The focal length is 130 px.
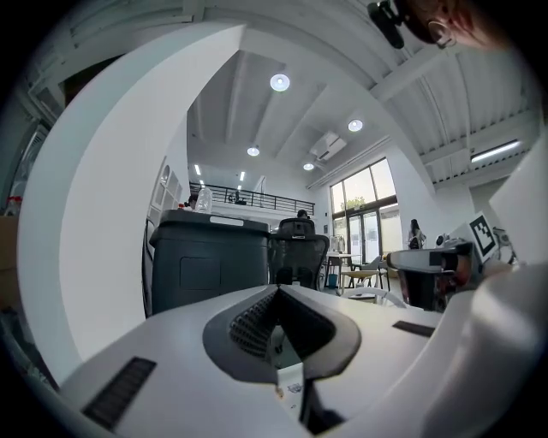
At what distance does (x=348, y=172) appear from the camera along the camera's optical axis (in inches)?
211.77

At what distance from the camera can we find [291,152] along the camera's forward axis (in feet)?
18.529

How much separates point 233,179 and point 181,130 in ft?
12.647

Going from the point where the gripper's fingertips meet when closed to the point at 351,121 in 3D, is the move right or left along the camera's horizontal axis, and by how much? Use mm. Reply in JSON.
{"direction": "right", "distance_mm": 2622}

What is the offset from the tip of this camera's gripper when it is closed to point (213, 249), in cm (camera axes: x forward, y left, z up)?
(36.8, 25.3, -5.9)

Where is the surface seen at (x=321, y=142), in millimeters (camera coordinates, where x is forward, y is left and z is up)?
(4687, -1897, 3255)

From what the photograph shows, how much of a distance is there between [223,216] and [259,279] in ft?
1.107

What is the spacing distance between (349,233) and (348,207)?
1243 millimetres

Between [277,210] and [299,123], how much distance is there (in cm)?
389.2

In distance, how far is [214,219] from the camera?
43.9 cm

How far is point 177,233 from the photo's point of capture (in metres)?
0.421

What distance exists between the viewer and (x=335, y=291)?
230.2 cm

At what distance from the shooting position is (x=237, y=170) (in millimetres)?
5535

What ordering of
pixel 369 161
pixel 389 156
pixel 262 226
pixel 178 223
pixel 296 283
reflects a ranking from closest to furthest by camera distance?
1. pixel 178 223
2. pixel 262 226
3. pixel 296 283
4. pixel 389 156
5. pixel 369 161

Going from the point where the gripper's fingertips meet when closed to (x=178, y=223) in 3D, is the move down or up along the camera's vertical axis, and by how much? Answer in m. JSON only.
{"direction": "up", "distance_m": 0.044}

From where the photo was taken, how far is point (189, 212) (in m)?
0.397

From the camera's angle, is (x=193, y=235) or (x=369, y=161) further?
(x=369, y=161)

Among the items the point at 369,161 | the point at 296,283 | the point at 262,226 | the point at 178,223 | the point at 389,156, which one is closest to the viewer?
the point at 178,223

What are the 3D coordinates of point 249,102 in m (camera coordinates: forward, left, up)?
(3.471, 0.887, 4.099)

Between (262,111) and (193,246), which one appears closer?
(193,246)

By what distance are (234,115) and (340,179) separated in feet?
17.930

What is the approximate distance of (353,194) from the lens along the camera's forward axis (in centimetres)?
539.5

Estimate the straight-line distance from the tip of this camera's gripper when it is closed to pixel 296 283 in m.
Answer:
0.961

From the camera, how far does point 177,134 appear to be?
1.681 m

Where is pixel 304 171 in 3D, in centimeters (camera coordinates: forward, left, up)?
(673.0, -158.4, 272.5)

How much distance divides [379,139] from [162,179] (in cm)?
611.2

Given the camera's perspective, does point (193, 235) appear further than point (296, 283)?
No
